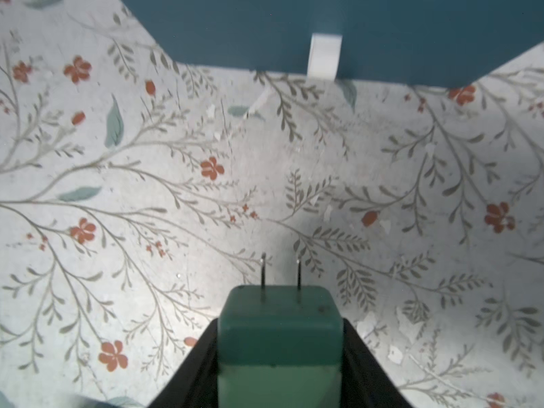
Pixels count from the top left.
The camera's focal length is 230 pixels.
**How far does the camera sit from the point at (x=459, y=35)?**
10 centimeters

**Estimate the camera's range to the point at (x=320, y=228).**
14 centimeters

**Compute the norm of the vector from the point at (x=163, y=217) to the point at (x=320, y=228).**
10 centimeters

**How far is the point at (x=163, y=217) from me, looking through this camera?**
15 centimeters

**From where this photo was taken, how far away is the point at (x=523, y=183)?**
13 centimeters

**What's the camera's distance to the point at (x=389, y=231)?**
14 centimeters

